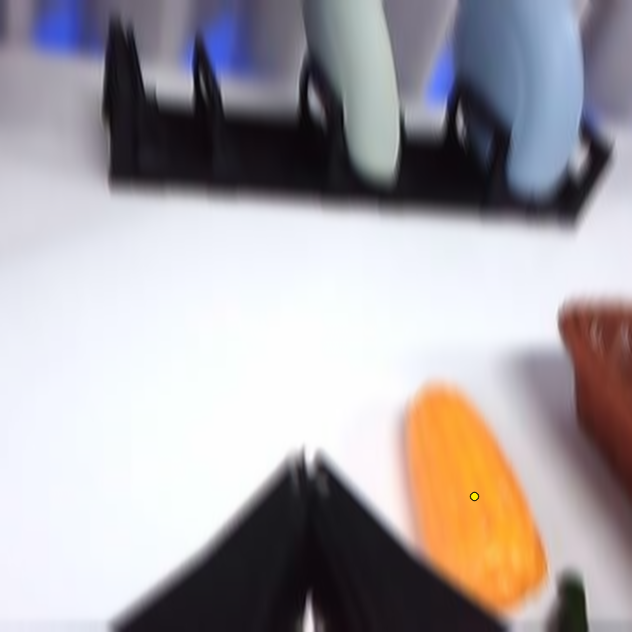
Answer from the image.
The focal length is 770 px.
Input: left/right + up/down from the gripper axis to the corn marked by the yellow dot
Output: 7.6cm right, 12.3cm down
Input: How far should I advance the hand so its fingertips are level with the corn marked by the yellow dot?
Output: 18.8cm
